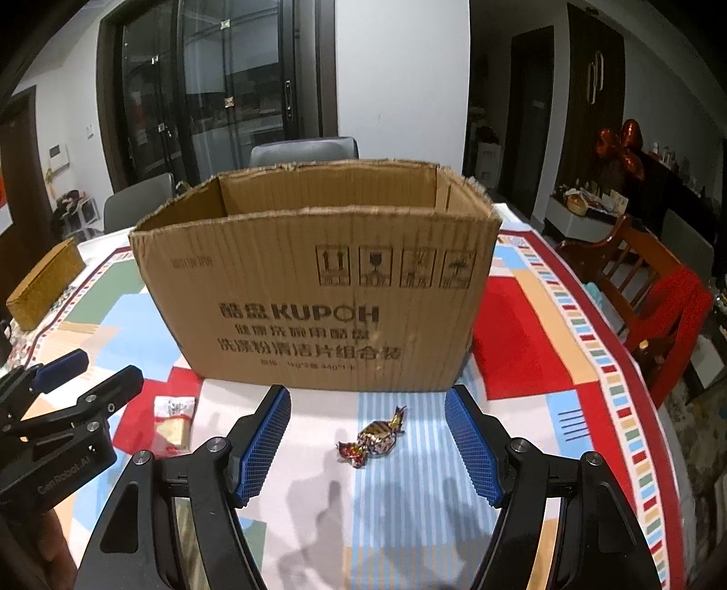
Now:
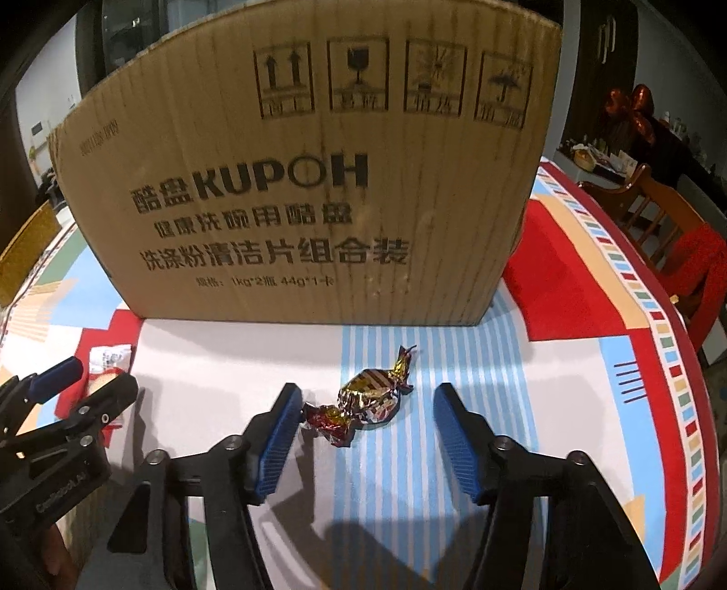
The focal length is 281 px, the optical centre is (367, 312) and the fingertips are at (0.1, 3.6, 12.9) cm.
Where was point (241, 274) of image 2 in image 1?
[295, 361]
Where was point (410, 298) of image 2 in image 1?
[402, 377]
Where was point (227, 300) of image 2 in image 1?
[281, 374]
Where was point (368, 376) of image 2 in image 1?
[376, 425]
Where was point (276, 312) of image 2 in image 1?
[314, 383]
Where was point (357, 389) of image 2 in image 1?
[369, 433]
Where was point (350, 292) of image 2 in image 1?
[365, 374]
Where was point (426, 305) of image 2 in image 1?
[413, 380]
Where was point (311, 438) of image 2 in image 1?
[337, 463]
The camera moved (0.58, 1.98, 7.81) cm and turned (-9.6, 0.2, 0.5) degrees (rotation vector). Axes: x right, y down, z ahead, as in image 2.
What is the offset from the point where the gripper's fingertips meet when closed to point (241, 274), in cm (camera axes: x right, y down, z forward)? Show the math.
Same point in image 1: (295, 361)
Lens distortion: too large to triangulate
Estimated depth ≈ 12.0 cm
Right of the camera ≈ -5.8 cm
Down from the camera ≈ -1.7 cm
Offset = (right, down, depth) - fingertips = (-5.8, -1.7, 12.0) - (0.1, 3.6, 12.9) = (-5.9, -5.3, -0.9) cm
Would the fingertips close on that exact spot? no
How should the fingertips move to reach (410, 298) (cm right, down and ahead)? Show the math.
Same point in image 1: (402, 377)
Lens distortion: small
Corrected for the turn = (402, 377) rotated by (9.6, -0.2, -0.5) degrees = (401, 329)
Disparity in y = 329 - 298 = 31 px
Pixels from centre = 329 - 312 = 17 px
Depth = (focal length * move down - pixels from centre * move ahead) / disparity = (281 * 1.98 - 17 * 7.81) / 31 = (556.38 - 132.77) / 31 = 423.61 / 31 = 13.7 cm
Right of the camera = (x - centre x) * depth / focal length = (410 - 367) * 13.7 / 281 = 2.1 cm
Down from the camera = (y - centre y) * depth / focal length = (298 - 312) * 13.7 / 281 = -0.7 cm
Offset = (right, down, depth) - fingertips = (2.1, -0.7, 13.7) - (0.1, 3.6, 12.9) = (2.0, -4.3, 0.8) cm
Would the fingertips close on that exact spot? no
